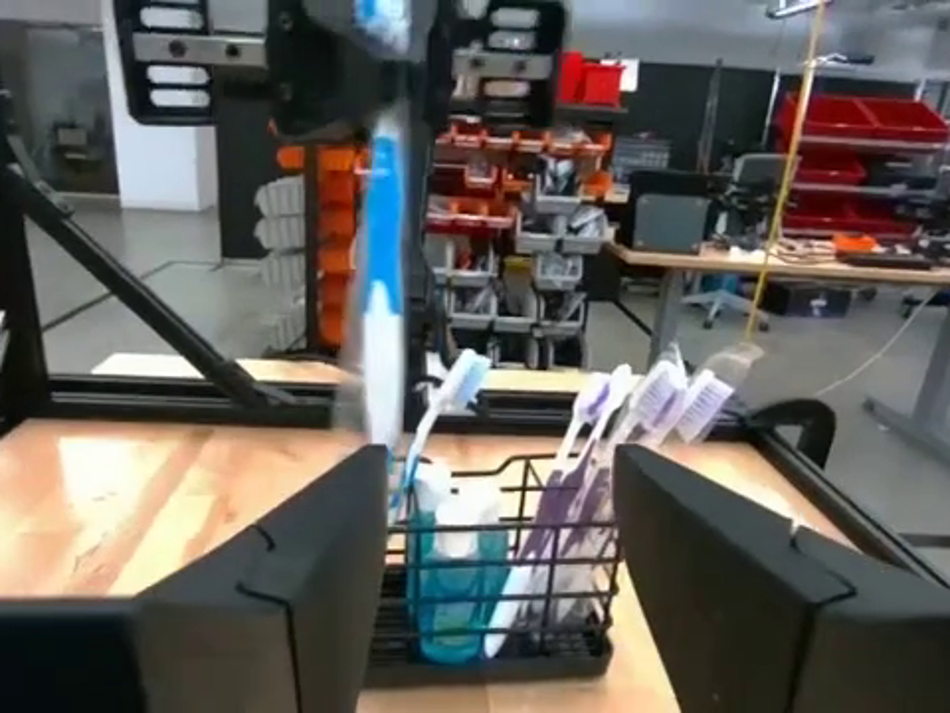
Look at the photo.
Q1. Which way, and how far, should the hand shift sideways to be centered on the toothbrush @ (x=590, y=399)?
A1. 8.0 centimetres right

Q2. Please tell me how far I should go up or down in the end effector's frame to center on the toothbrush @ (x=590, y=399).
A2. 10.2 centimetres down

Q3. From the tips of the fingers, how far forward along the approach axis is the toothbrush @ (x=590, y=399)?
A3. approximately 25.6 centimetres

